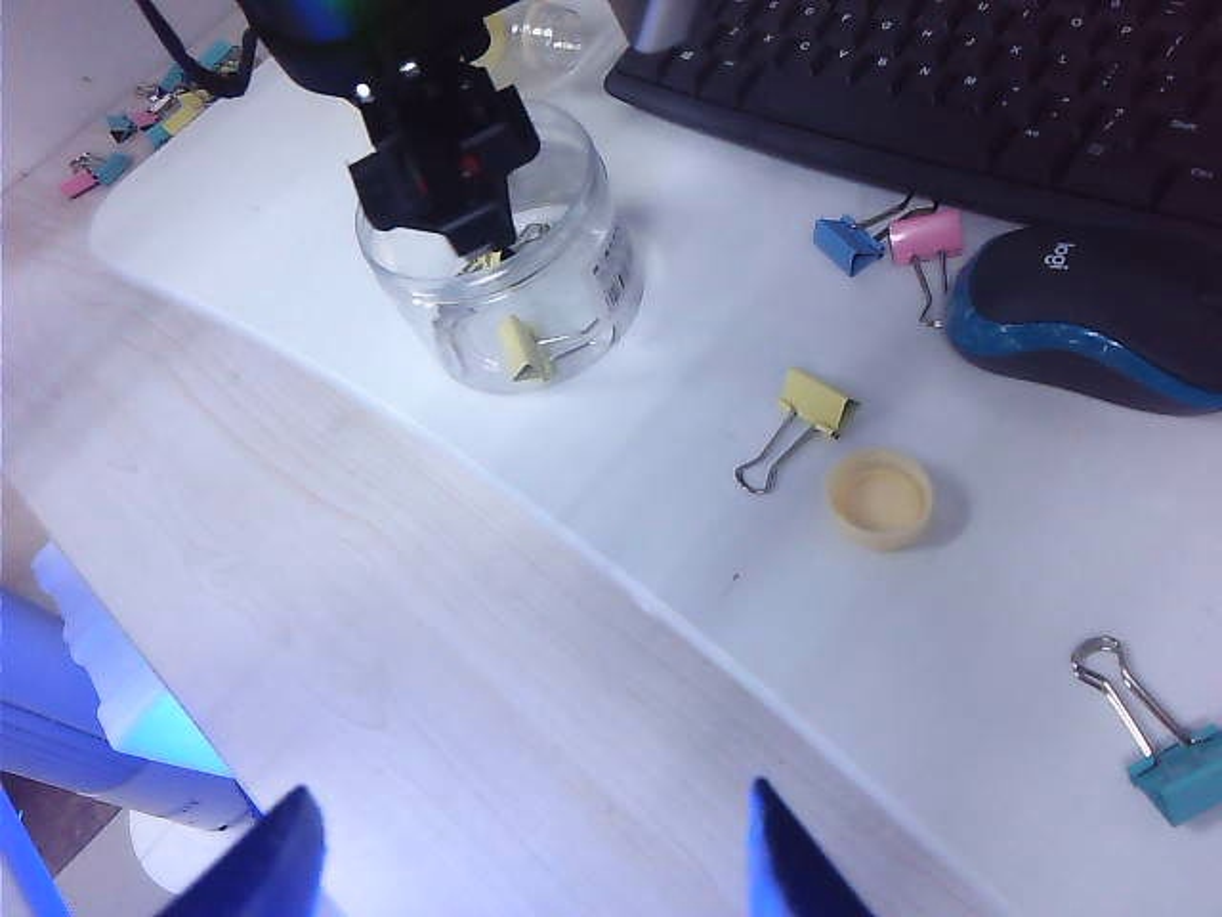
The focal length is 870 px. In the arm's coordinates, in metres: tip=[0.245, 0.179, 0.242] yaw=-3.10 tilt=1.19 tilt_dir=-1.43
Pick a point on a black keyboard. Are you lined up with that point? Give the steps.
Black keyboard: at (1020, 109)
Where the gripper would land if lowered straight down: below the image
Error right in the image ≈ 0.128 m
Error up in the image ≈ 0.282 m
Image right, in the arm's axes = (cos(yaw), sin(yaw)) = (cos(-3.10), sin(-3.10)) = (-0.999, -0.042)
Image up, in the arm's axes = (-sin(yaw), cos(yaw)) = (0.042, -0.999)
Move = error right * image right + error up * image up = 0.128 * (-0.999, -0.042) + 0.282 * (0.042, -0.999) = (-0.116, -0.287) m
New position = tip + move = (0.245, 0.179) + (-0.116, -0.287) = (0.129, -0.108) m
Distance to move = sqrt((-0.116)^2 + (-0.287)^2) = 0.310 m
Lined up (within 0.02 m)? 0.310 >= 0.02, so no
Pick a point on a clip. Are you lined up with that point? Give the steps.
Clip: at (808, 400)
Where the gripper would land if lowered straight down: below the image
Error right in the image ≈ 0.035 m
Error up in the image ≈ 0.175 m
Image right, in the arm's axes = (cos(yaw), sin(yaw)) = (cos(-3.10), sin(-3.10)) = (-0.999, -0.042)
Image up, in the arm's axes = (-sin(yaw), cos(yaw)) = (0.042, -0.999)
Move = error right * image right + error up * image up = 0.035 * (-0.999, -0.042) + 0.175 * (0.042, -0.999) = (-0.028, -0.176) m
New position = tip + move = (0.245, 0.179) + (-0.028, -0.176) = (0.217, 0.003) m
Distance to move = sqrt((-0.028)^2 + (-0.176)^2) = 0.178 m
Lined up (within 0.02 m)? 0.178 >= 0.02, so no
